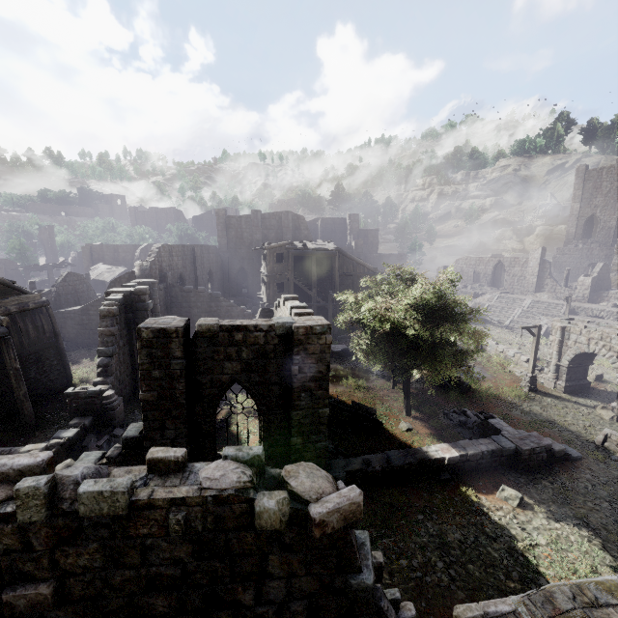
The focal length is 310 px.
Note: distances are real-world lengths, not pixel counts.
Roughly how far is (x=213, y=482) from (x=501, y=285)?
50431 millimetres

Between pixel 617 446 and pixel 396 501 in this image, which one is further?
pixel 617 446

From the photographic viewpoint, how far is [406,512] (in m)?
11.0

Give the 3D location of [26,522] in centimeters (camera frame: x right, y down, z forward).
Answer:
(-320, 242, 350)

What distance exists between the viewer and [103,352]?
16.0m

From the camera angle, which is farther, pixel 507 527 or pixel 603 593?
pixel 507 527

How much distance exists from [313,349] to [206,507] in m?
6.83

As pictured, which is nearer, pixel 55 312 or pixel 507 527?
pixel 507 527

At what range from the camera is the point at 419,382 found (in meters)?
22.6

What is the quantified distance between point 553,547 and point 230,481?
12.0 metres

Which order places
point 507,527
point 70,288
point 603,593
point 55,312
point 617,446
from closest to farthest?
point 603,593
point 507,527
point 617,446
point 55,312
point 70,288

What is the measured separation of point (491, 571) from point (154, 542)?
1018 centimetres

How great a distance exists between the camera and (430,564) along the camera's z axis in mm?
9188

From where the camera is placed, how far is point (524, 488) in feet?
41.1

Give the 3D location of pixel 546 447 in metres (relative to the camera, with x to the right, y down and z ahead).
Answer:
(10.29, 6.02, 13.41)

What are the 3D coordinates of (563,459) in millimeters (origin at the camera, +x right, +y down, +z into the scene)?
(11747, 6932, 14266)

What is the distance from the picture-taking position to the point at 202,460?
1055 cm

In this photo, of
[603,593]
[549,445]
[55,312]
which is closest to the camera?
[603,593]

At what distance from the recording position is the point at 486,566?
9.21 metres

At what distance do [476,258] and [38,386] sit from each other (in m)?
51.9

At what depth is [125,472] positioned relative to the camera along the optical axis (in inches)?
159

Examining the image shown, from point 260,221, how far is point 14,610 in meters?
42.6

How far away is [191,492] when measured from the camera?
3742mm
